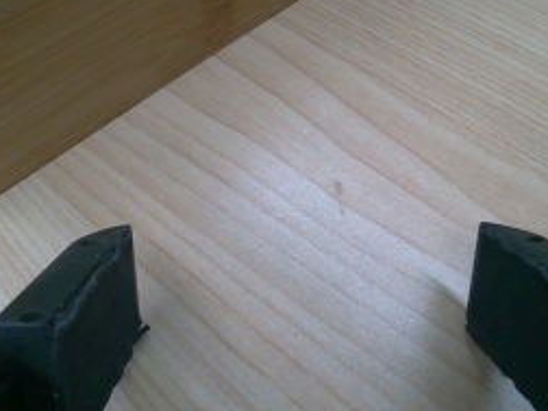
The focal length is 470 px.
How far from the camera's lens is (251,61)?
144mm

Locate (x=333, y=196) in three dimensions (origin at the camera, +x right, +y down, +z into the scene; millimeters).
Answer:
(15, -2, 119)

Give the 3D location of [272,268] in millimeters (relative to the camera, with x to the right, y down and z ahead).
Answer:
(0, 15, 108)

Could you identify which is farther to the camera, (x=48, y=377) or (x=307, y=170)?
(x=307, y=170)

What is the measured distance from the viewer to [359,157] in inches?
4.94

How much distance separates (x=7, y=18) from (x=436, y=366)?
0.365ft

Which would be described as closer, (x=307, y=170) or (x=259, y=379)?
(x=259, y=379)

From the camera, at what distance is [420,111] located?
134 mm

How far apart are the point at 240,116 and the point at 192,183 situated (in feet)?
0.084

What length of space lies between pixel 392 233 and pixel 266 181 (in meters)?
0.034

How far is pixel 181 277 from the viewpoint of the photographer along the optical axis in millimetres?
107

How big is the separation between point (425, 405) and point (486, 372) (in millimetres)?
15

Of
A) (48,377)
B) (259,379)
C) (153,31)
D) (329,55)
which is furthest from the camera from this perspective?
(329,55)

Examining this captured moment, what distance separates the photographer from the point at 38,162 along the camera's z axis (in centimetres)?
12.0

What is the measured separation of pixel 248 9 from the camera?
0.144 metres

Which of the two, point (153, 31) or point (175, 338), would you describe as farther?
point (153, 31)

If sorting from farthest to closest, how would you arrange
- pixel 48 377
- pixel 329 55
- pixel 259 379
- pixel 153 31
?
1. pixel 329 55
2. pixel 153 31
3. pixel 259 379
4. pixel 48 377

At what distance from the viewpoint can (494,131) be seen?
0.430ft

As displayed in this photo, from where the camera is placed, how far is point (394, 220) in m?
0.116

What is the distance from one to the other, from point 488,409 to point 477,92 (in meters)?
0.088

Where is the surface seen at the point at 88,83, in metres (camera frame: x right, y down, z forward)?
(-0.046, -0.030, 0.117)

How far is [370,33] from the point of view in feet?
0.496
